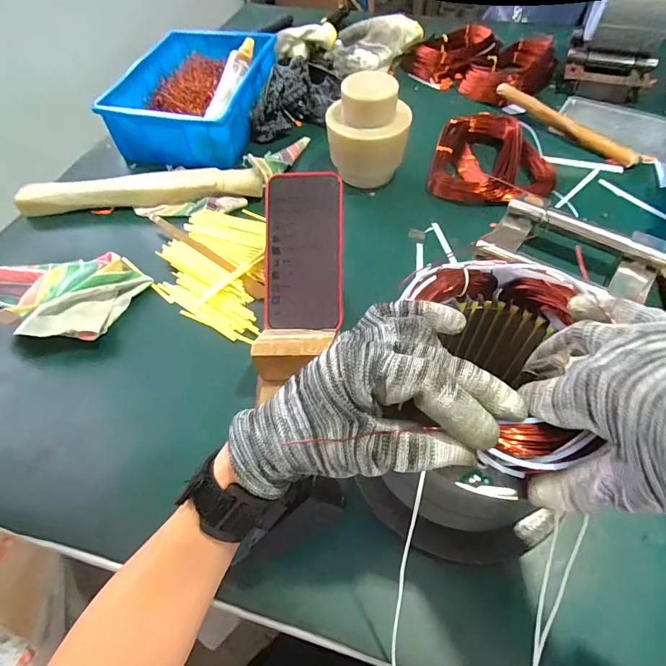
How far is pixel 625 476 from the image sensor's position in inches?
7.01

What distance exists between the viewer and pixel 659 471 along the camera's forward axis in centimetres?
16.5

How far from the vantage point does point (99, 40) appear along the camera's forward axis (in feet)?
4.46

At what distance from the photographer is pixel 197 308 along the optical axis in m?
0.47

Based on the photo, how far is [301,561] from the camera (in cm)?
33.7

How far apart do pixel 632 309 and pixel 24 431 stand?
1.599 feet

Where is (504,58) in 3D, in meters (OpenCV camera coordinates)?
(0.316, -0.505, 0.765)

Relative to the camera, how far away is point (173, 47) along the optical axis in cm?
74.3

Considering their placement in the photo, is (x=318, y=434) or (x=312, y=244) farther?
(x=312, y=244)

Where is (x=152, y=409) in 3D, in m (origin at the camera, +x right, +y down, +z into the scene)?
(-0.196, 0.083, 0.452)

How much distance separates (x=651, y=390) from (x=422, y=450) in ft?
0.32

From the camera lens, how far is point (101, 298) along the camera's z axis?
47.3 centimetres

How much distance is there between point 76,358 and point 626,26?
0.93 meters

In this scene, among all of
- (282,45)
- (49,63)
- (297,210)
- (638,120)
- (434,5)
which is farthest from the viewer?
(434,5)

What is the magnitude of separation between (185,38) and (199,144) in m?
0.30

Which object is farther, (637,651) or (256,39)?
(256,39)

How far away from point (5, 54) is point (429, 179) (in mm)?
1242

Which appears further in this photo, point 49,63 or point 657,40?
point 49,63

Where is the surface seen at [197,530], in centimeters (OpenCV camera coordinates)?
(-7.8, 11.4, 24.0)

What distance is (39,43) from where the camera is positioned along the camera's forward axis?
3.909ft

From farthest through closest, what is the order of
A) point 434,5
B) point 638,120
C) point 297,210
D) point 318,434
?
point 434,5, point 638,120, point 297,210, point 318,434

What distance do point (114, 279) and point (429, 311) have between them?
1.307ft

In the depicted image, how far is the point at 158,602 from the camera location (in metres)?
0.24
